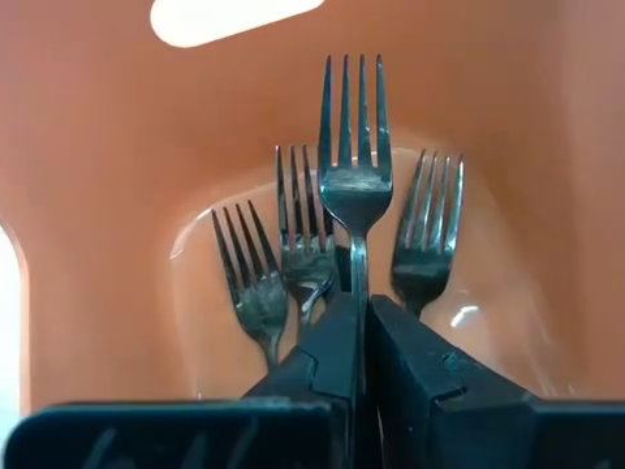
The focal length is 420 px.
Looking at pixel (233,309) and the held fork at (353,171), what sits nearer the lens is the held fork at (353,171).
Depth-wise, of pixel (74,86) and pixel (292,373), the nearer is pixel (292,373).
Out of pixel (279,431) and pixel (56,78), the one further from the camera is pixel (56,78).
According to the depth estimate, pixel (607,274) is 13.1cm from the camera.
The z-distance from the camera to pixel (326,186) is 12.1cm.
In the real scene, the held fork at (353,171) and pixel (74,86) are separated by 9.5cm, point to point.
